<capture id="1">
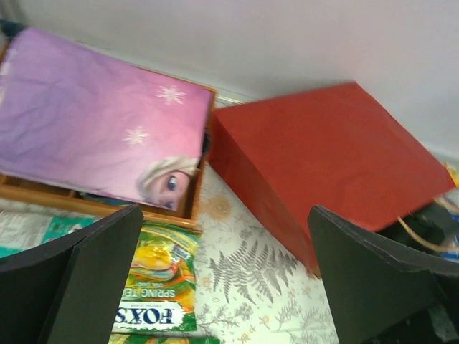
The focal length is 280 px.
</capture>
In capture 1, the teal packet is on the left.
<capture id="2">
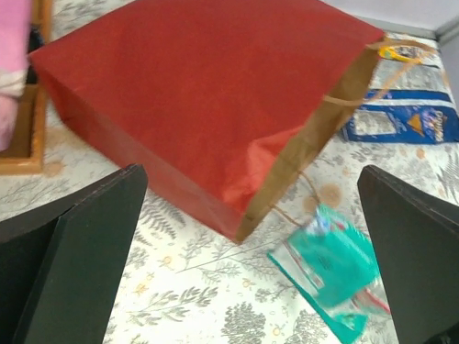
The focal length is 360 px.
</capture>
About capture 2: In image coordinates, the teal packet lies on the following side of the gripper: right.
